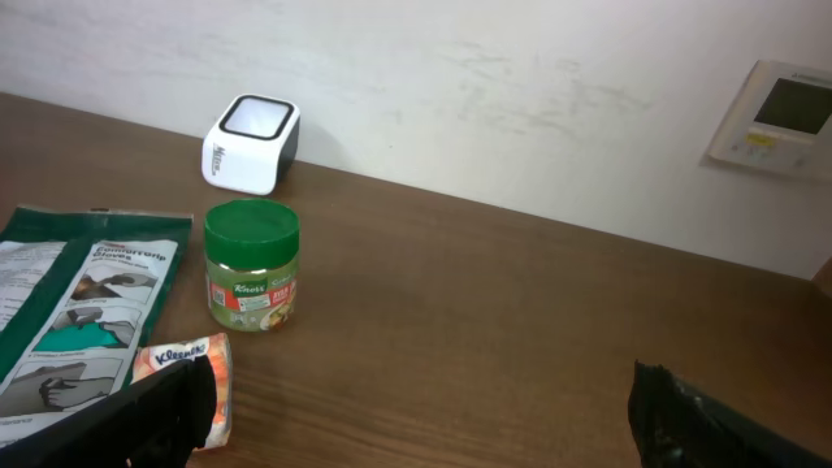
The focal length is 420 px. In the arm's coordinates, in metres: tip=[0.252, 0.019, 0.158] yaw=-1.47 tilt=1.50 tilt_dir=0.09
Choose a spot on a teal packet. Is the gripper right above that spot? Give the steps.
Teal packet: pixel (87, 261)
Where the gripper would land: below the picture
Gap right in the picture ≈ -0.239 m
Gap up in the picture ≈ 0.214 m
Picture right, in the arm's axes = (cos(yaw), sin(yaw)) = (cos(-1.47), sin(-1.47)) = (0.101, -0.995)
Picture up, in the arm's axes = (-sin(yaw), cos(yaw)) = (0.995, 0.101)
Move = gap right × picture right + gap up × picture up = -0.239 × (0.101, -0.995) + 0.214 × (0.995, 0.101) = (0.189, 0.259) m
Goal = tip + move = (0.252, 0.019) + (0.189, 0.259) = (0.441, 0.278) m
Distance to move = √(0.189² + 0.259²) = 0.321 m
Lined up (within 0.02 m)? 0.321 ≥ 0.02, so no
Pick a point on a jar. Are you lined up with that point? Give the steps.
Jar: pixel (252, 226)
Where the gripper would land: below the picture
Gap right in the picture ≈ -0.102 m
Gap up in the picture ≈ 0.199 m
Picture right, in the arm's axes = (cos(yaw), sin(yaw)) = (cos(-1.47), sin(-1.47)) = (0.101, -0.995)
Picture up, in the arm's axes = (-sin(yaw), cos(yaw)) = (0.995, 0.101)
Move = gap right × picture right + gap up × picture up = -0.102 × (0.101, -0.995) + 0.199 × (0.995, 0.101) = (0.188, 0.122) m
Goal = tip + move = (0.252, 0.019) + (0.188, 0.122) = (0.440, 0.141) m
Distance to move = √(0.188² + 0.122²) = 0.224 m
Lined up (within 0.02 m)? 0.224 ≥ 0.02, so no
